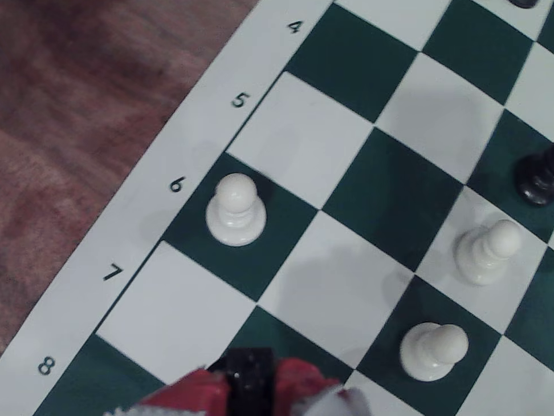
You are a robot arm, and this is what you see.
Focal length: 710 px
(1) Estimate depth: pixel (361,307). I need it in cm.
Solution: 22.0 cm
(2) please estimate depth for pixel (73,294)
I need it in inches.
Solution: 8.6 in
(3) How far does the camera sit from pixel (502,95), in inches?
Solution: 9.7 in
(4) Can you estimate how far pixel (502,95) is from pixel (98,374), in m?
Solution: 0.173 m
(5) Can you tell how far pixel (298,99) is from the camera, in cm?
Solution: 24.1 cm
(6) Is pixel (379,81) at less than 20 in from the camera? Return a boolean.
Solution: True
